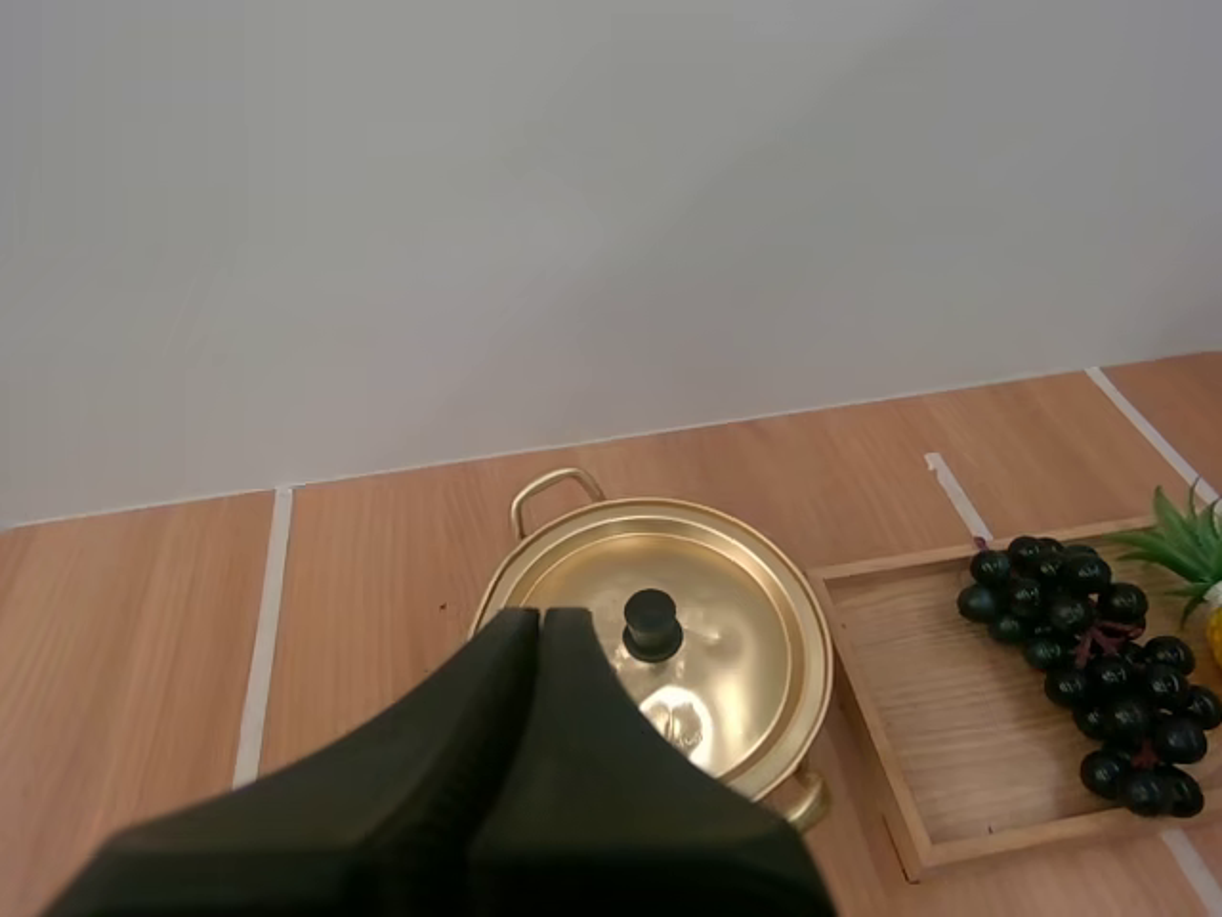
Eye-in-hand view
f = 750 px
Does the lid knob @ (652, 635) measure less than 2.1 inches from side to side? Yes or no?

yes

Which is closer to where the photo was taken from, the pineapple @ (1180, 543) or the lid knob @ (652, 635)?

the lid knob

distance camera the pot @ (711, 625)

35.8 centimeters

